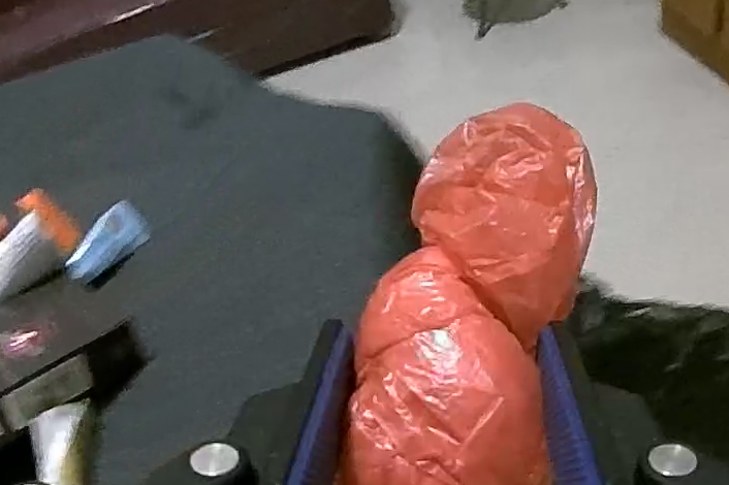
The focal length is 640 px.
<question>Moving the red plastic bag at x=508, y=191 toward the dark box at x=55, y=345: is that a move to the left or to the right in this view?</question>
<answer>Left</answer>
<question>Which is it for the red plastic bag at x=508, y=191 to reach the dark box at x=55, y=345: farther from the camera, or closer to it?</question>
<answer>Farther</answer>
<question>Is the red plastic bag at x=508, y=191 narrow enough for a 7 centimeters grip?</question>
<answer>Yes</answer>
